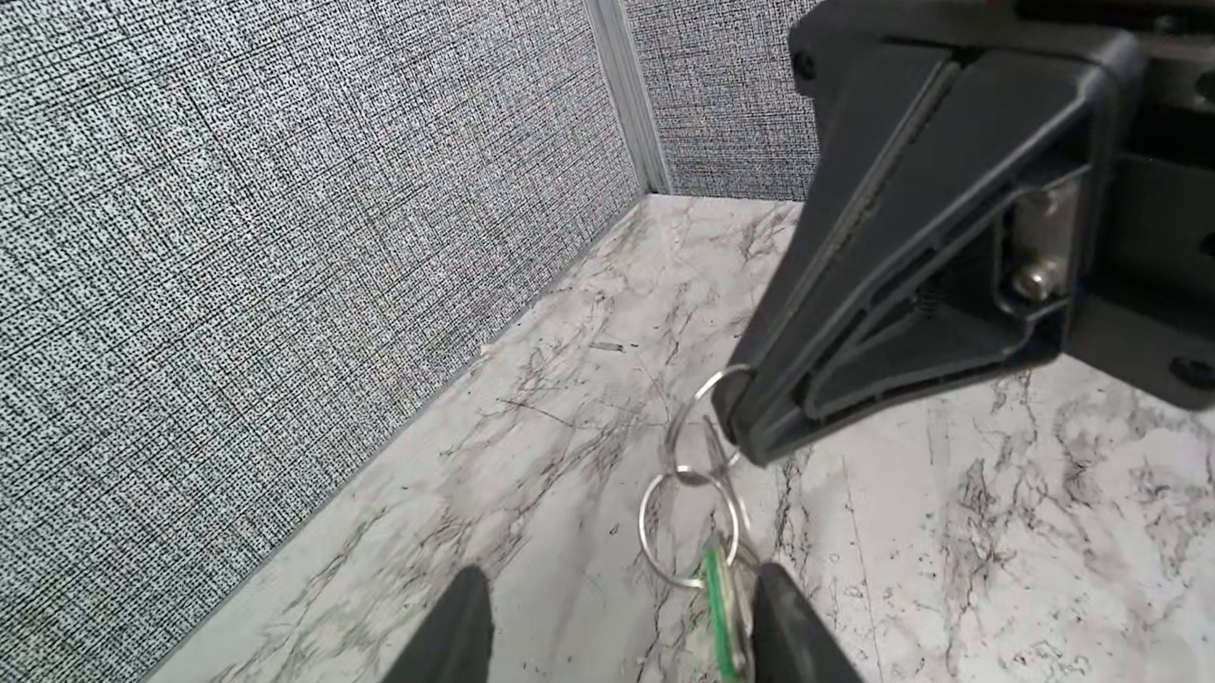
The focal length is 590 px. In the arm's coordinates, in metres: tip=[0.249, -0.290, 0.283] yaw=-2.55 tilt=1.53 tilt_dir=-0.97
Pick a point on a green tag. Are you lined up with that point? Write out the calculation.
Green tag: at (720, 619)
Spot straight below the gripper: below the picture
Offset right in the picture ≈ 0.018 m
Offset up in the picture ≈ -0.011 m, after correcting for the viewing angle (in raw pixels, the point is above the landing spot)
Picture right, in the arm's axes = (cos(yaw), sin(yaw)) = (cos(-2.55), sin(-2.55)) = (-0.830, -0.558)
Picture up, in the arm's axes = (-sin(yaw), cos(yaw)) = (0.558, -0.830)
Move = offset right × picture right + offset up × picture up = 0.018 × (-0.830, -0.558) + (-0.011) × (0.558, -0.830) = (-0.021, -0.001) m
Goal = tip + move = (0.249, -0.290) + (-0.021, -0.001) = (0.228, -0.291) m
Distance to move = √((-0.021)² + (-0.001)²) = 0.021 m
Lined up (within 0.02 m)? 0.021 ≥ 0.02, so no
